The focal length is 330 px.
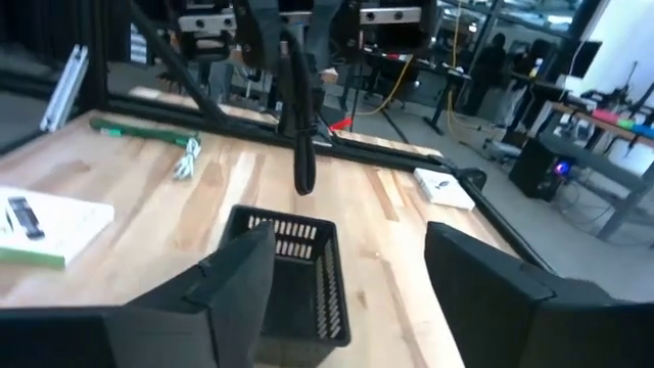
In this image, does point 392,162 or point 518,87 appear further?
point 518,87

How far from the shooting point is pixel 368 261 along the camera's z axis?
41.2 cm

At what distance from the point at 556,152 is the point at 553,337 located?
3.48 meters

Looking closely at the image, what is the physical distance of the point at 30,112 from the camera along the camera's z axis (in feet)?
1.73

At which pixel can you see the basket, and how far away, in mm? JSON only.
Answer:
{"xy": [291, 268], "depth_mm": 361}

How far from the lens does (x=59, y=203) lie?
34.1 cm

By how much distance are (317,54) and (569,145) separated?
369.6 cm

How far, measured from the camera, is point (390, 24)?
247 millimetres

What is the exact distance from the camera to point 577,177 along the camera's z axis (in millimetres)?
3043

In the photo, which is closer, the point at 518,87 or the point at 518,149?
the point at 518,149

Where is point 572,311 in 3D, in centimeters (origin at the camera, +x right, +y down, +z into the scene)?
(4.0, 2.1, 5.4)

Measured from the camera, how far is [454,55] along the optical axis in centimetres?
425.9

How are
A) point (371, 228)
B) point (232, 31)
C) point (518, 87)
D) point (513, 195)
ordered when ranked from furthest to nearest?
point (518, 87), point (513, 195), point (371, 228), point (232, 31)

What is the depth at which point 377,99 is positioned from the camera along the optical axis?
4302 millimetres

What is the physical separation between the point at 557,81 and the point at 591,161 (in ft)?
3.68

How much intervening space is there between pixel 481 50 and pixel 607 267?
3.00 m

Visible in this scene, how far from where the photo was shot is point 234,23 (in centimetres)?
23.3

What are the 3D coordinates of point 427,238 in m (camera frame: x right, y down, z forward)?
(0.032, 0.018, 0.104)
